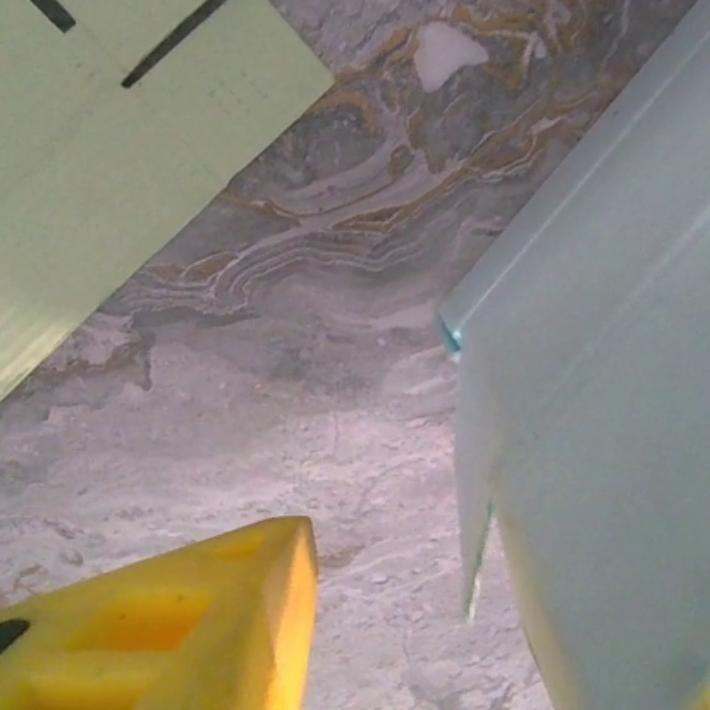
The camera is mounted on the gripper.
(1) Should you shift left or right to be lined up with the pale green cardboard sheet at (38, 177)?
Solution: Confirmed: left.
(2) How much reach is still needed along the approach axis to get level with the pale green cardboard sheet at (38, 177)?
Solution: 10.8 cm along the approach axis.
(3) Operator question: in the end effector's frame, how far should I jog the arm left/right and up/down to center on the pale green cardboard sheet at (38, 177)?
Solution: You'd move 11.2 cm left and 2.3 cm up.
